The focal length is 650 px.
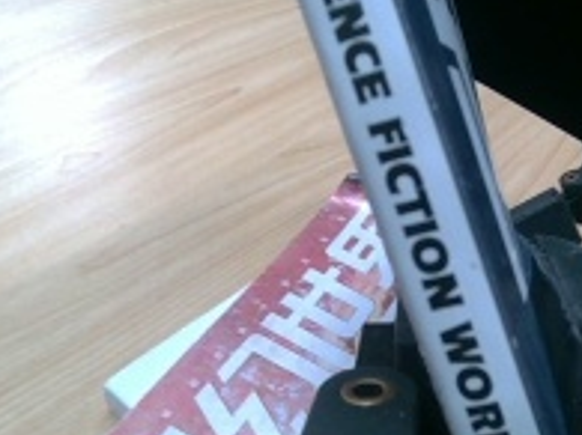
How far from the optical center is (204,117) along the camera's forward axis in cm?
36.5

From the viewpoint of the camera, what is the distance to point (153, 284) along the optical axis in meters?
0.280

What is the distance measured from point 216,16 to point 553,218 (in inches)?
11.64

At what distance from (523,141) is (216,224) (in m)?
0.200

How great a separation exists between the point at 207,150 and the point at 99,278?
9.4 centimetres

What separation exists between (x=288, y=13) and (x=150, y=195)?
0.668 feet

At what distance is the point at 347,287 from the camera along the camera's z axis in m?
0.253

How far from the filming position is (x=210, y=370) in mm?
223

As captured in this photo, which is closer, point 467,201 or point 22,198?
point 467,201

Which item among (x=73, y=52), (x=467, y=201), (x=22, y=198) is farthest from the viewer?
(x=73, y=52)

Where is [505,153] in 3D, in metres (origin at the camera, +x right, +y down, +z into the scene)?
(0.129, -0.039, 0.375)

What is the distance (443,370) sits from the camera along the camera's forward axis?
6.0 cm

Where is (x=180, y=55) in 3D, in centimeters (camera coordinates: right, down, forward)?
(-6.1, -9.5, 40.4)

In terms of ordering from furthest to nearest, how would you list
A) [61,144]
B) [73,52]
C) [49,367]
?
[73,52]
[61,144]
[49,367]

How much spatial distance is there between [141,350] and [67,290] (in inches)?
1.62

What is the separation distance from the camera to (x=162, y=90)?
0.376 metres

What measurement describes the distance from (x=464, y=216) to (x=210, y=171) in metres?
0.281

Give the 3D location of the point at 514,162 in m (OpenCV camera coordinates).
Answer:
(0.133, -0.033, 0.369)

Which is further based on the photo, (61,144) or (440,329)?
(61,144)

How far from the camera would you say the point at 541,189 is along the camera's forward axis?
1.160 ft

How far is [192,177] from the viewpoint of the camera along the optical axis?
0.329 meters

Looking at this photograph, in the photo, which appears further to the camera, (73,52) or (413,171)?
(73,52)

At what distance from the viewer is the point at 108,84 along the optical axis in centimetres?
37.5
